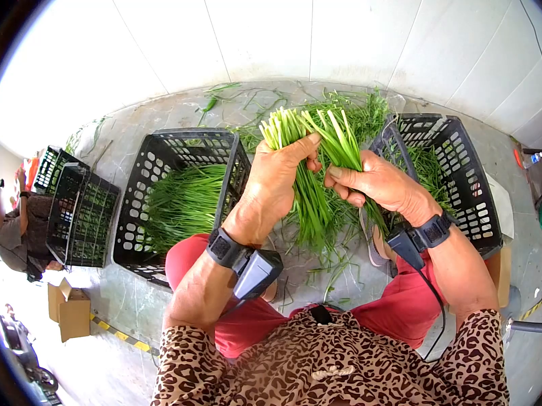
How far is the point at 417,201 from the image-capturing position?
0.679ft

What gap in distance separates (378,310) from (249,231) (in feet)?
1.002

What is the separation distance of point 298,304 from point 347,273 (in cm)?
19.7

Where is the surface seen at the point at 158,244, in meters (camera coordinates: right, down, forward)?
(-0.413, 0.146, 0.666)

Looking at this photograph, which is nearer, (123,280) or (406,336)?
(406,336)

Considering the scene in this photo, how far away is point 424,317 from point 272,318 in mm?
289

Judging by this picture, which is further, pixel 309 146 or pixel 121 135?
pixel 121 135

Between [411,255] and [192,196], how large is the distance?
647mm

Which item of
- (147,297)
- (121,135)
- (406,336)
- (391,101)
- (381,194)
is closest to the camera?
(381,194)

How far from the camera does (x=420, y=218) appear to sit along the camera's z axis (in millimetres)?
214

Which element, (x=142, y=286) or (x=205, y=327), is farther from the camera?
(x=142, y=286)

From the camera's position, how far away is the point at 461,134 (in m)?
0.454

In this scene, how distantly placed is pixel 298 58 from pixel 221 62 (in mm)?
355

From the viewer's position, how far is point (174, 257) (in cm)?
29.8

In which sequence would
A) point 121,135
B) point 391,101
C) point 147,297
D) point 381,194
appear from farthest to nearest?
point 121,135 > point 391,101 > point 147,297 > point 381,194

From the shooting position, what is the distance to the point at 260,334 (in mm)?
346

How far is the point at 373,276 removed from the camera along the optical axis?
0.613 m

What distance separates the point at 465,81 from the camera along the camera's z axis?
572mm

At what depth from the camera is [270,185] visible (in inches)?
8.50

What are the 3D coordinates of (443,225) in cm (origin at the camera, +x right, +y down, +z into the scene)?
(21.1, 2.6, 19.0)

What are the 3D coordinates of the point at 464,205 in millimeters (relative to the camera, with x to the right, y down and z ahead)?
(683, 3, 499)

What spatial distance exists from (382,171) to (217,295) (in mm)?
257

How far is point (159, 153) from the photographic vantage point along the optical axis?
657 mm
